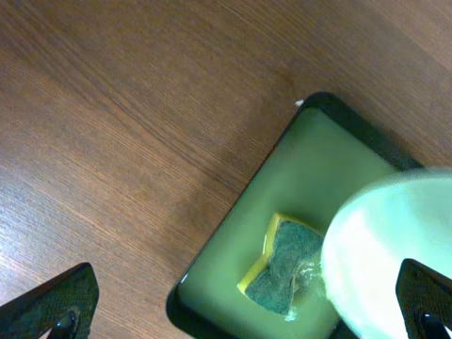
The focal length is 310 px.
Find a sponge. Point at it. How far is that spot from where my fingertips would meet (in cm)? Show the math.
Where the fingertips would meet: pixel (246, 278), depth ≈ 9.5 cm
Sponge: pixel (274, 279), depth ≈ 31.5 cm
Ahead = object depth − fingertip depth = 31.5 − 9.5 = 22.0 cm
Right of the fingertips ≈ 2.7 cm
Down from the fingertips ≈ 7.9 cm
Straight-line distance = √(ahead² + right² + down²) = √(22.0² + 2.7² + 7.9²) = 23.5 cm
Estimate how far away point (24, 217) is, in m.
0.30
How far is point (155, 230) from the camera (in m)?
0.32
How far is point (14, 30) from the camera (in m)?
0.30
